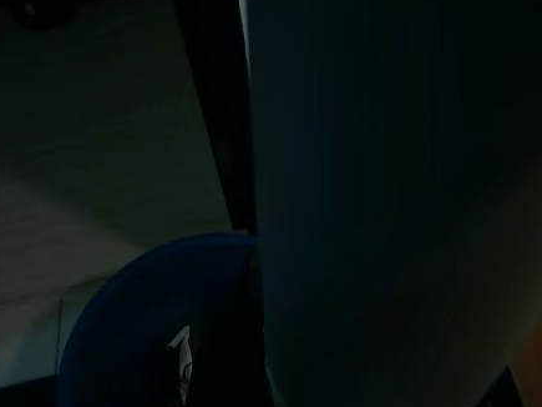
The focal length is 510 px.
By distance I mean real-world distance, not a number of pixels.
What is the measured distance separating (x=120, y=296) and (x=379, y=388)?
0.498m

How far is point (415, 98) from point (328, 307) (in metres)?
0.026

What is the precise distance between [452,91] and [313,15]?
0.013 metres

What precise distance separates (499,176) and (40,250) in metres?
0.925

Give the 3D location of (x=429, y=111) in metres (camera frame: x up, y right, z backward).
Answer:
(0.007, 0.012, -0.038)

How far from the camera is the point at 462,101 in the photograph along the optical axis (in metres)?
0.037

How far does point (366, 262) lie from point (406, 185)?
0.010 meters

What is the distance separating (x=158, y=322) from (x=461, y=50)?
0.588m

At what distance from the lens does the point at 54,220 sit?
901 millimetres

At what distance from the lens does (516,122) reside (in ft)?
0.122

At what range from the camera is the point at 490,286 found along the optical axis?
1.88 inches

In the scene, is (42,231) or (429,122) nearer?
(429,122)

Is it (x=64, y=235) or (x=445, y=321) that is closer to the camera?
(x=445, y=321)

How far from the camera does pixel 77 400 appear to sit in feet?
1.474

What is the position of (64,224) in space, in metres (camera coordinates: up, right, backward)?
(-0.035, -0.353, -0.895)

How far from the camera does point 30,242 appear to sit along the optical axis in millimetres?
880

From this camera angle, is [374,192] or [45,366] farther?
[45,366]

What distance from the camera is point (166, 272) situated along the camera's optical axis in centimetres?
55.6

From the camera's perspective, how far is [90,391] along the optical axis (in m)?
0.479

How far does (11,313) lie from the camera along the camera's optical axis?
2.653 ft

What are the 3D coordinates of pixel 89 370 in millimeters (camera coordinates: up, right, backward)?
(-153, -167, -484)
